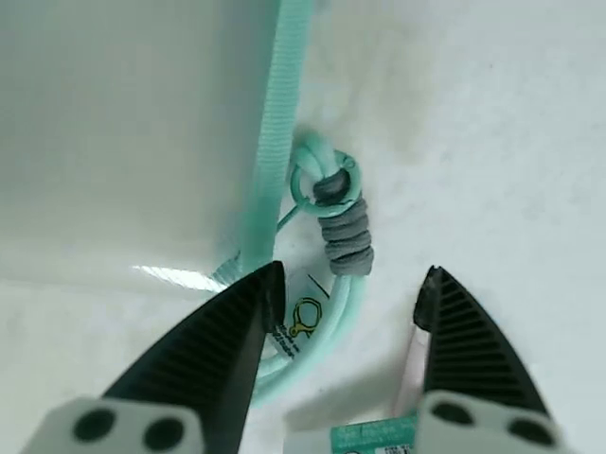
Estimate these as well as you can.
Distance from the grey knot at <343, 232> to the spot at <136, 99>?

It comes to 8cm.

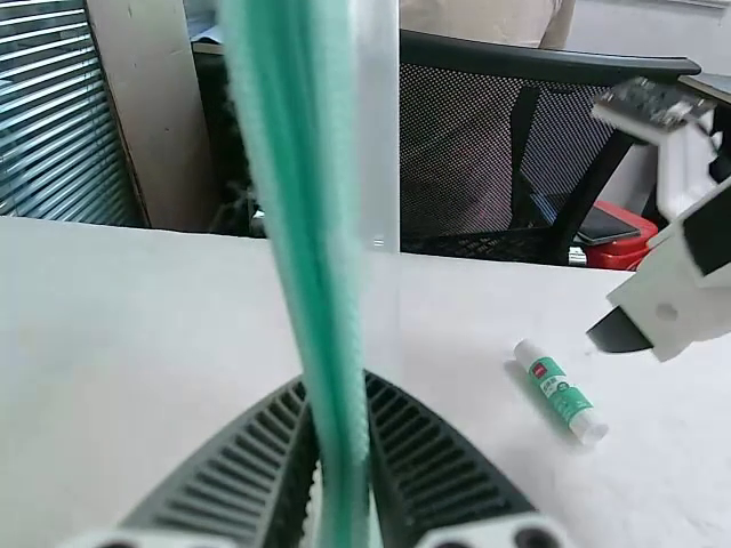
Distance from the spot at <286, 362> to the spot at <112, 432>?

It comes to 11cm.

